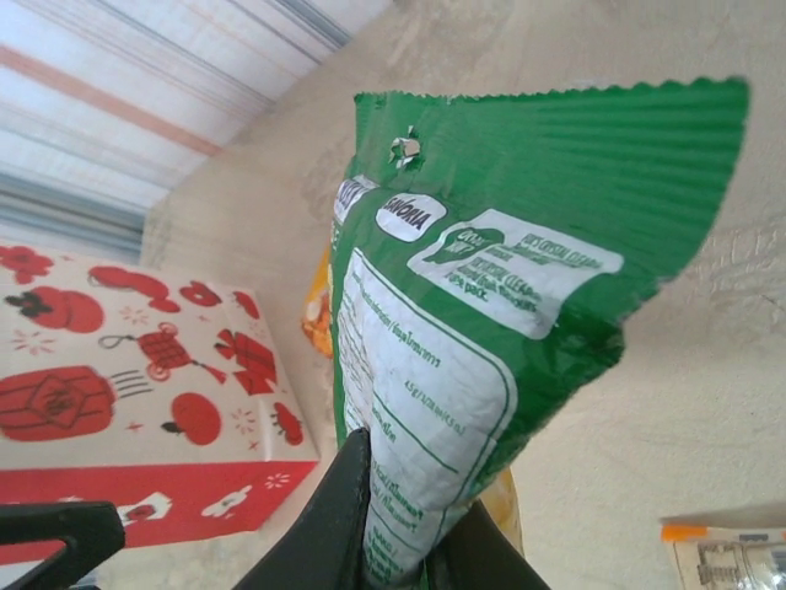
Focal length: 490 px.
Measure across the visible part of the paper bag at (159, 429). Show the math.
Actual span ≈ 21.3 cm
Edge pixels: (159, 277), (159, 545)
Span in the image = 545 - 277 = 268 px
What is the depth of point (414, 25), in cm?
42.3
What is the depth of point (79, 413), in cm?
27.5
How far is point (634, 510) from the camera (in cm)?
23.0
